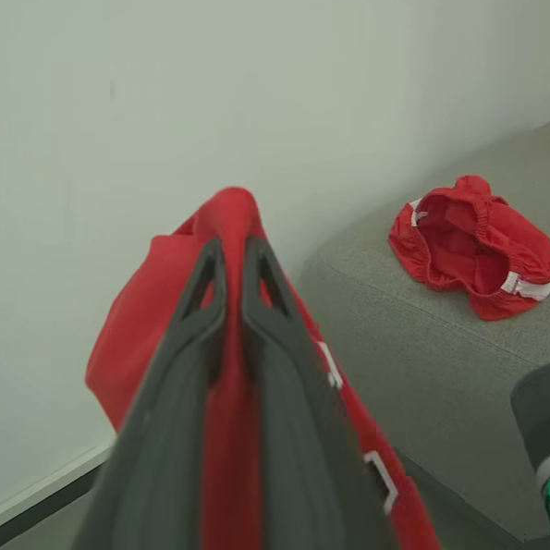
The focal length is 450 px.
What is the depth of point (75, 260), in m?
0.592
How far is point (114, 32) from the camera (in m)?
0.542
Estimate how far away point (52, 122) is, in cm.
52.8
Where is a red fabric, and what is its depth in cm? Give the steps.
Position in the image: (472, 241)
Opposite edges: (419, 202), (534, 305)
Span in pixels = √((534 − 419)² + (305 − 202)²) = 154 px
Real span ≈ 17.1 cm
Distance from the camera = focal length × real span ÷ span in pixels = 450 × 17.1 ÷ 154 = 50.0 cm
